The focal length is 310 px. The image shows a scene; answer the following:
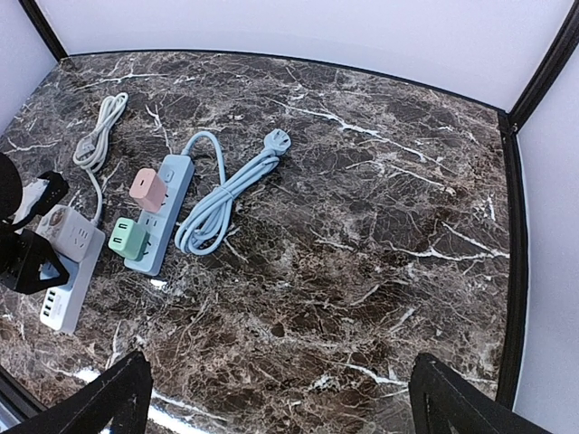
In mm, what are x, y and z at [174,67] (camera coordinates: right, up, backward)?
(-221, 311, -564)

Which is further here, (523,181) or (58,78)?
(58,78)

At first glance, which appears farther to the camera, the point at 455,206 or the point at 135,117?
the point at 135,117

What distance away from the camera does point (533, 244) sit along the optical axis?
38.1cm

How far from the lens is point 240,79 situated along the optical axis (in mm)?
527

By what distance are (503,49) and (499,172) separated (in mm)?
223

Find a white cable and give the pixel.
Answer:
(99,131)

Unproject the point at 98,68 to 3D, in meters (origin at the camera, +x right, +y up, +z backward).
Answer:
(-0.446, 0.365, -0.606)

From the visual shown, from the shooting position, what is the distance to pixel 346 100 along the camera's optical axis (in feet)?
1.596

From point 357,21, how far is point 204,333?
54.3 cm

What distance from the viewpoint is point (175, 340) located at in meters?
0.342

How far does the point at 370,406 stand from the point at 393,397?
29mm

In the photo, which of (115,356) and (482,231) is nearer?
(115,356)

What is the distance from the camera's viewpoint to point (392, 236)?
0.381 meters

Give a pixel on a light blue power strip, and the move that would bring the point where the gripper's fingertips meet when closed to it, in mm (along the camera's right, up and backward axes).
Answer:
[166,204], offset (-151, 69, -297)

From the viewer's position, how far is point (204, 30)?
0.560 m

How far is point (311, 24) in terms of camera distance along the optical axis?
0.493 meters

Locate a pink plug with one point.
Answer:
(147,188)

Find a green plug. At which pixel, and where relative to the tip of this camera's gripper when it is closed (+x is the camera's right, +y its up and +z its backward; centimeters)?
(128, 238), offset (-17.5, 2.8, -23.1)

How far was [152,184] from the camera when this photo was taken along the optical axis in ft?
1.181

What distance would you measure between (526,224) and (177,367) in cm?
57.0
